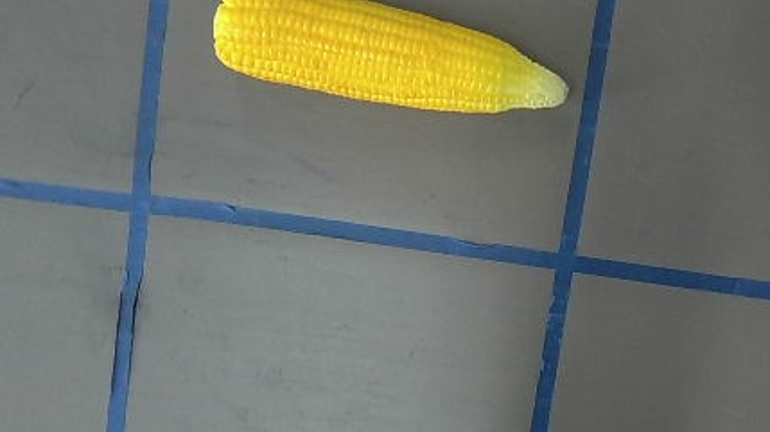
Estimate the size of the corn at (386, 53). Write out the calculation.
Physical size ≈ 18.3 cm
Endpoints: (214, 18), (566, 91)
Size in pixels = √((566 - 214)² + (91 - 18)²) = 359 px
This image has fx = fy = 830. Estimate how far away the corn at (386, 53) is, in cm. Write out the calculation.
Depth = focal length · physical size / size in pixels = 830 · 18.3 / 359 = 42.3 cm
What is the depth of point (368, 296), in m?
0.47
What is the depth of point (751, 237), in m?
0.47
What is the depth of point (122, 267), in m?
0.47
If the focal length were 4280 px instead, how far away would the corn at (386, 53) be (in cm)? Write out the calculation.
Depth = focal length · physical size / size in pixels = 4280 · 18.3 / 359 = 218.2 cm
